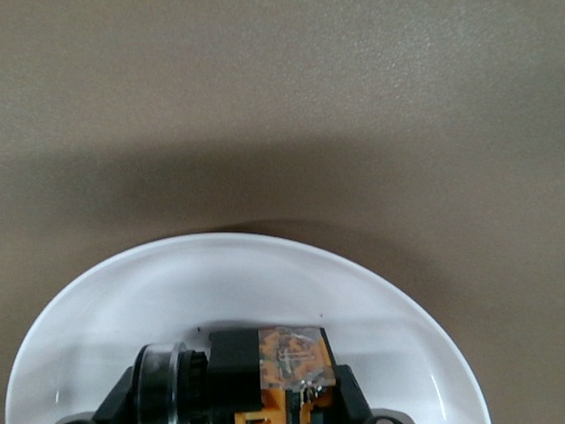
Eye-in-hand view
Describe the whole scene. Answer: A shiny white plate sits on a plain brownish surface, with soft shadows above its rim. At the bottom of the view, a black and orange mechanical device with a clear piece on it covers part of the plate.
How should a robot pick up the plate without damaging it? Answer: Grip the rim gently and keep it level.
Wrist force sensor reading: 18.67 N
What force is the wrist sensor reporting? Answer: The wrist sensor is reporting 18.67 N.
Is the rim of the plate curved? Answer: Yes, it's curved.
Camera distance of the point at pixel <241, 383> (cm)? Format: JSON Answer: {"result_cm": 12.6}
